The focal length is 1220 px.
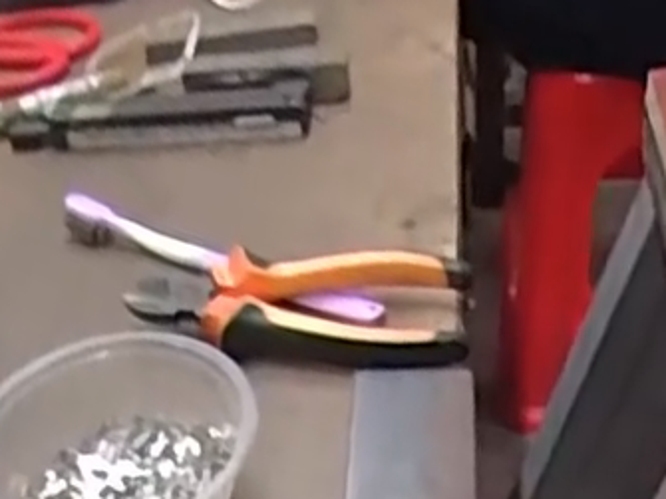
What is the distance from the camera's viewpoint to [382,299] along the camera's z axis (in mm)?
551

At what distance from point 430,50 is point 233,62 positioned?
0.397 ft

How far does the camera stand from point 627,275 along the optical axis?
84.5 cm

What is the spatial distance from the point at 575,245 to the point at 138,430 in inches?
40.50

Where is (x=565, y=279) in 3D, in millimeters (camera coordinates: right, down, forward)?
(280, 36, 1477)

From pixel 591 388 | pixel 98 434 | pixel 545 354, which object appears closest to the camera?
pixel 98 434

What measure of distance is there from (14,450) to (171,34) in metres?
0.359

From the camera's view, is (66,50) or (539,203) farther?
(539,203)

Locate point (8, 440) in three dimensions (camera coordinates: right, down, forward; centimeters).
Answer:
(-13.1, 7.7, 48.6)

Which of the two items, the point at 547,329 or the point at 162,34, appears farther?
the point at 547,329

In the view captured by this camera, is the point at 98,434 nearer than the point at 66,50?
Yes

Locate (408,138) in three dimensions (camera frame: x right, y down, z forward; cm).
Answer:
(4.1, -6.1, 66.8)

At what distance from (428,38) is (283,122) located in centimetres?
13.7

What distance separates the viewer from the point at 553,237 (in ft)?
4.724

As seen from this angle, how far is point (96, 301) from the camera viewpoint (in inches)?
24.15

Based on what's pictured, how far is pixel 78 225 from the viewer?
24.14 inches

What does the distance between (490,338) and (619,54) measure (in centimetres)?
41.8

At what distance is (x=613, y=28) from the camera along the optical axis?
49.25 inches

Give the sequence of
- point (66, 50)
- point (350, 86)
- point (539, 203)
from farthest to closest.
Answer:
point (539, 203)
point (66, 50)
point (350, 86)

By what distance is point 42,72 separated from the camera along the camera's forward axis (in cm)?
77.2

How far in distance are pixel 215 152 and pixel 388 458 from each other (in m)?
0.255

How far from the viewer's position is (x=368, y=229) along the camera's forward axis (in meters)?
0.628

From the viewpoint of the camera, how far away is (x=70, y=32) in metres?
0.803
